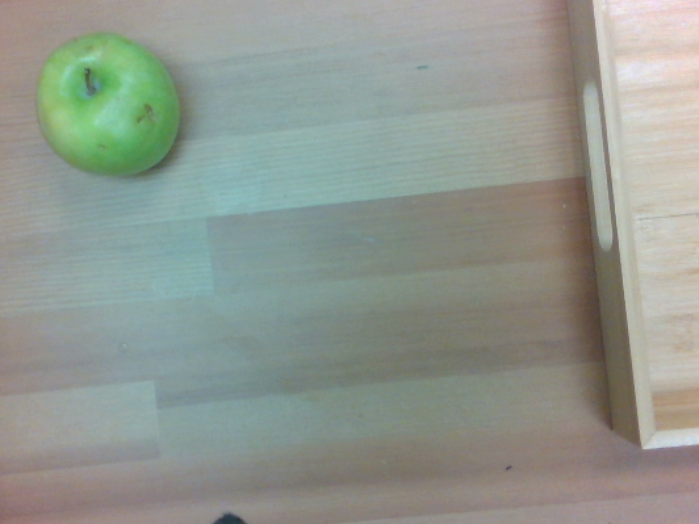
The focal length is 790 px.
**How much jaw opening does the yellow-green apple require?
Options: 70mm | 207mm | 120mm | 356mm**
70mm

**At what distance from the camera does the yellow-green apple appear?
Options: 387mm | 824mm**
387mm

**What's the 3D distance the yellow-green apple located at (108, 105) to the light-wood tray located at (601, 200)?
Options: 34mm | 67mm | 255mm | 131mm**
255mm

